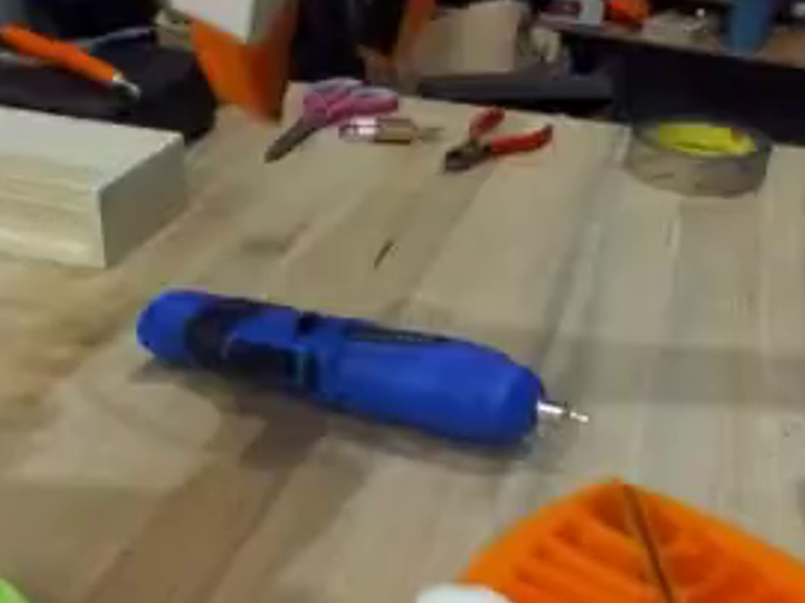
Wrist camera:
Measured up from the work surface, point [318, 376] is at 2.5 centimetres.
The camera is 28.0 centimetres above the work surface.
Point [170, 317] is 3.2 centimetres above the work surface.
